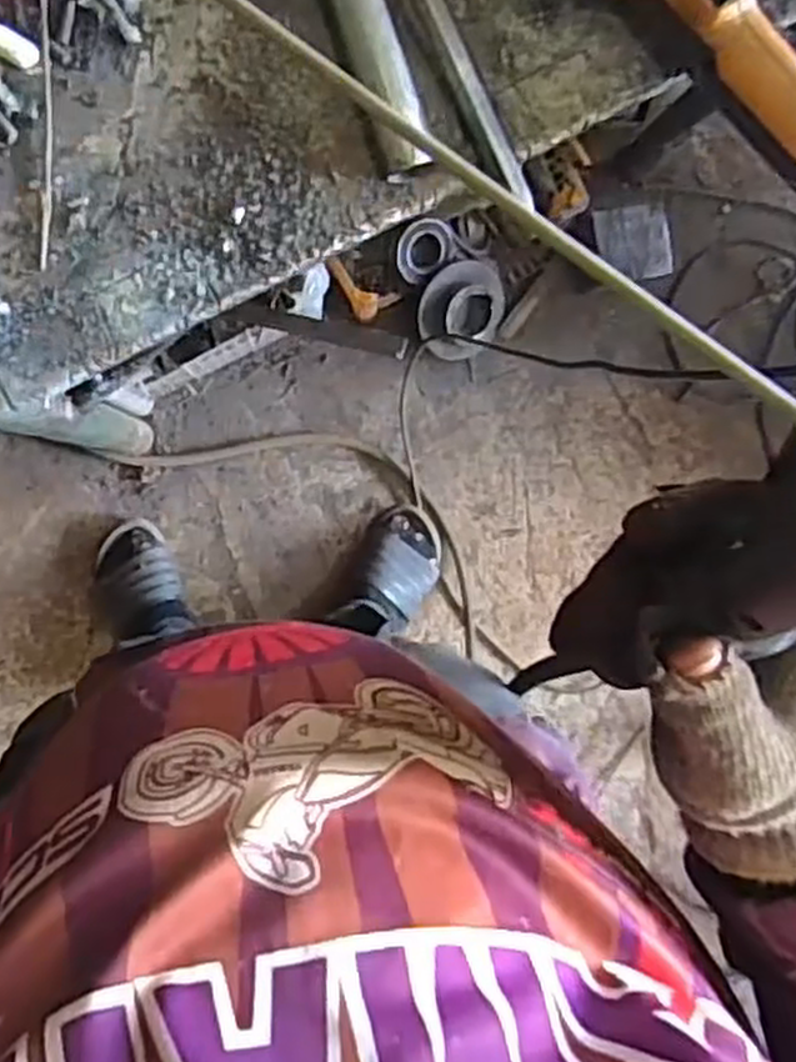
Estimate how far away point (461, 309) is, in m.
1.222
